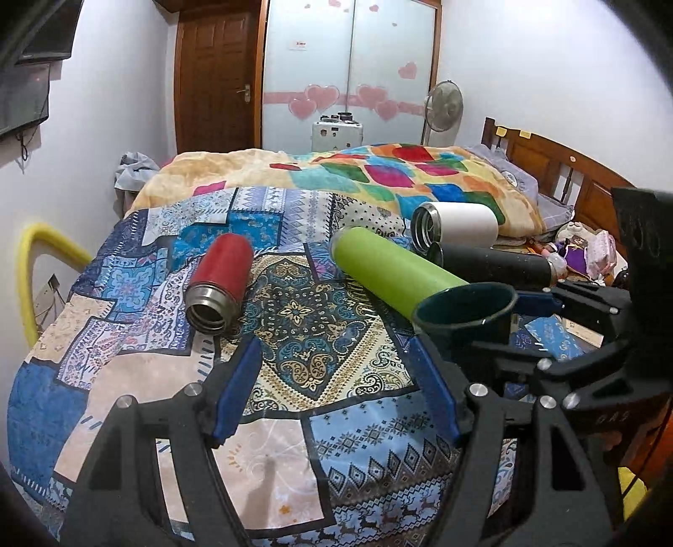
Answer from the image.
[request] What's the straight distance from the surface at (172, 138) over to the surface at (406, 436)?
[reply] Around 297.7 cm, point to point.
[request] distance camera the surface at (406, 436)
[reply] I'd say 15.6 cm.
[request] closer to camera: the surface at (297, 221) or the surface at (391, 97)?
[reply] Pretty sure it's the surface at (297, 221).
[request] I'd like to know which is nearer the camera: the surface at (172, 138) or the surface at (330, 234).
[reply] The surface at (330, 234) is in front.
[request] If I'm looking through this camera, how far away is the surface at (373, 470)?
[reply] Around 13.8 cm.
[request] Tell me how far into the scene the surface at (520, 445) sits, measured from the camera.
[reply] Roughly 5.4 cm from the viewpoint.
